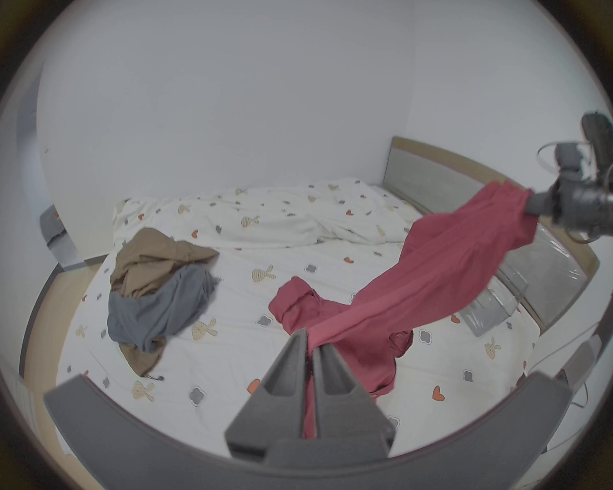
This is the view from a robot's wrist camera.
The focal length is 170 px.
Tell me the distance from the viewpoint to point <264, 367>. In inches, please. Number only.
13.0

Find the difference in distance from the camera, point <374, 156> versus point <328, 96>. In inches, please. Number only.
13.1

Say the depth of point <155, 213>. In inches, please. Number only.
27.5

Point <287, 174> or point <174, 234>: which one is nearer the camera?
point <174, 234>

